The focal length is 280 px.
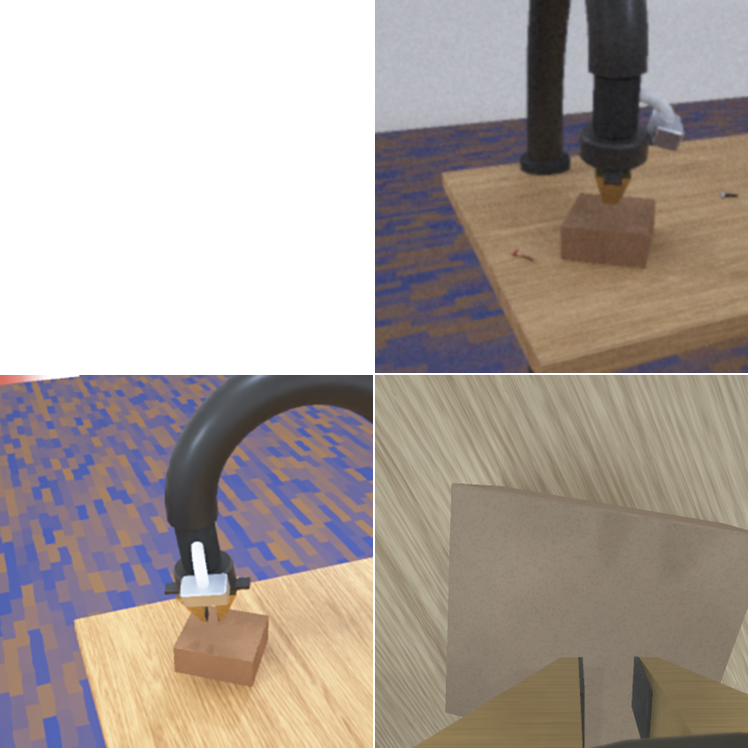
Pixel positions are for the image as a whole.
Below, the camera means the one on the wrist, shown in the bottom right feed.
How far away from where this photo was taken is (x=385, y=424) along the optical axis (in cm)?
14.5

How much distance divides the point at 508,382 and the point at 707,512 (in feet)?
0.355

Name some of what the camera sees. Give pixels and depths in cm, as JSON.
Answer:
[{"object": "box", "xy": [588, 596], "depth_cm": 9.9}]

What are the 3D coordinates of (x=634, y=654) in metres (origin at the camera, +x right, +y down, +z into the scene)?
(0.027, 0.035, 0.101)

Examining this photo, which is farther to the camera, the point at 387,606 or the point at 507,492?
the point at 387,606

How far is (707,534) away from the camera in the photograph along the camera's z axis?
86mm

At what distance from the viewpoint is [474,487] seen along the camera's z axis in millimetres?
98

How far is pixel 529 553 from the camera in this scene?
99 millimetres

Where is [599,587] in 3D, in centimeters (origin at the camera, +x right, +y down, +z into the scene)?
(1.3, 0.9, 9.7)

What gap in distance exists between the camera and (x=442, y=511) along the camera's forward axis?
0.495ft

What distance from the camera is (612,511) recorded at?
0.091 metres

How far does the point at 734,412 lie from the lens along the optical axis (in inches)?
4.51

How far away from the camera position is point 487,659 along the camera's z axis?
0.373ft

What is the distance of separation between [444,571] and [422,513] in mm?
33

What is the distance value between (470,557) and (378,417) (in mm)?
100

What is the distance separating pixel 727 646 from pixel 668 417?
0.315 feet
